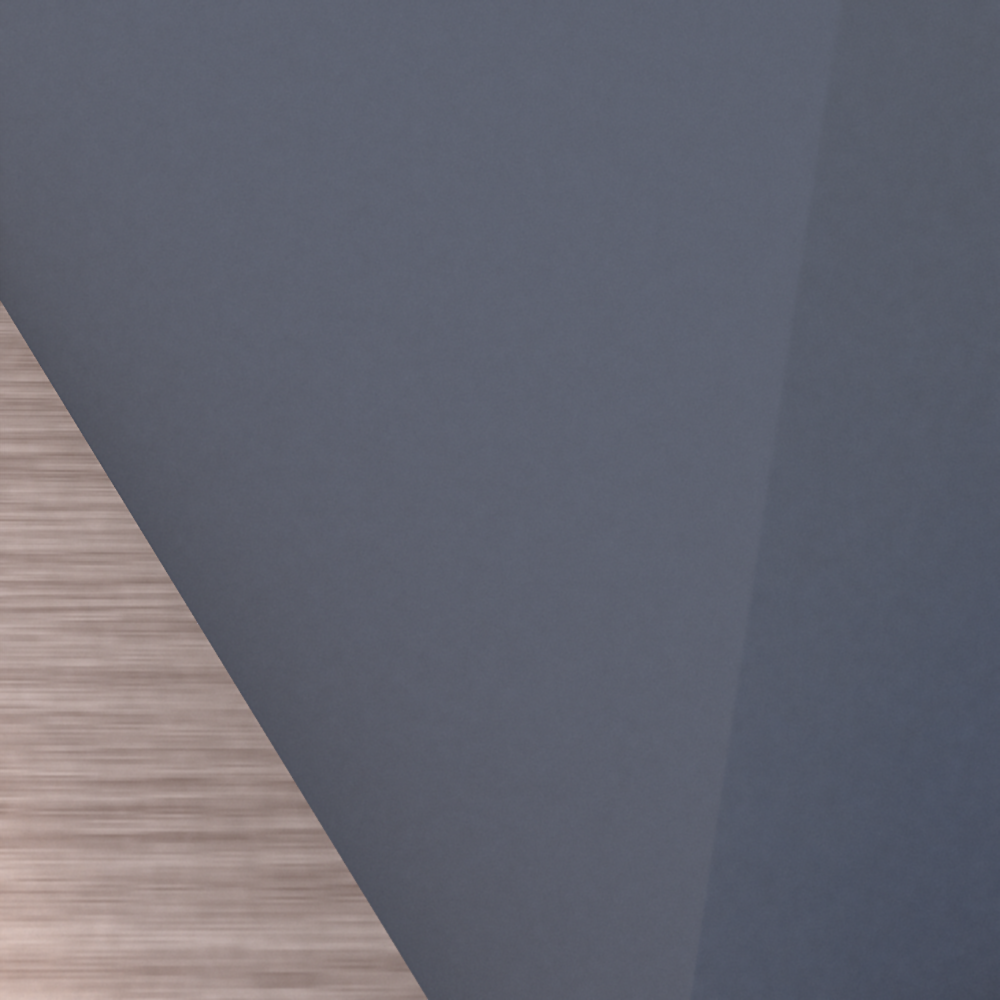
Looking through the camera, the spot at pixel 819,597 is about 20.1 cm away.
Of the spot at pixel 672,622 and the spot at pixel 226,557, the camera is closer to the spot at pixel 672,622.
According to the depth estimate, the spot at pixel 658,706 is 22.1 cm from the camera.
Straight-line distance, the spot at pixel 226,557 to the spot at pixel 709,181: 19.6 cm.
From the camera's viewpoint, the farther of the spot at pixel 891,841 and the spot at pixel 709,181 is the spot at pixel 891,841.
